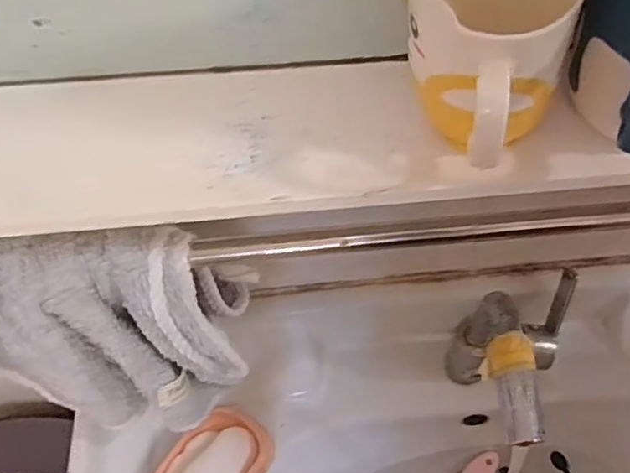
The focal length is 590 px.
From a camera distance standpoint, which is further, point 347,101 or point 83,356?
point 83,356

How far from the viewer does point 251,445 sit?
0.623 metres

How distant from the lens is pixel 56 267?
0.393m

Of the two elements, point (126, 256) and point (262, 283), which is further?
point (262, 283)

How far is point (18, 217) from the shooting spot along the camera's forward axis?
1.134 ft

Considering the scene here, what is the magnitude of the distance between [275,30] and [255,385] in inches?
15.28

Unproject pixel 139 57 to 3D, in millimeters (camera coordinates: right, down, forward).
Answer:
(-98, -103, 384)

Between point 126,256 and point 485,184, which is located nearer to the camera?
point 485,184

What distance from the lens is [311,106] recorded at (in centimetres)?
35.3

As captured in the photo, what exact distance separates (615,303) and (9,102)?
23.39 inches

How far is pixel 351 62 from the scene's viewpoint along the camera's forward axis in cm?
36.5

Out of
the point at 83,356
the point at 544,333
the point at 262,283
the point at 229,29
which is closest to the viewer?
the point at 229,29

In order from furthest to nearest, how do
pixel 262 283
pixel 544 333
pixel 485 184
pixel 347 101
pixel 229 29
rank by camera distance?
pixel 262 283, pixel 544 333, pixel 229 29, pixel 347 101, pixel 485 184

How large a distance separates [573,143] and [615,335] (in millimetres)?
405

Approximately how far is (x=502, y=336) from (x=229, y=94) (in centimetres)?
24.4

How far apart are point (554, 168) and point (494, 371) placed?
16.9 centimetres

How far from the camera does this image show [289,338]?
639mm

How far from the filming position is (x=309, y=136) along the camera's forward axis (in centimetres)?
34.3

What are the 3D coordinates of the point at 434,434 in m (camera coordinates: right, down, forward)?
(0.145, 0.241, 0.689)

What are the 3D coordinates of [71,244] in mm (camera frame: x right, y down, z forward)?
(-142, 7, 396)

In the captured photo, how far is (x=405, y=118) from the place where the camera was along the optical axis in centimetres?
33.0

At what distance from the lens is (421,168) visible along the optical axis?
321 mm

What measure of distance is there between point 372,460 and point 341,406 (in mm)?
84
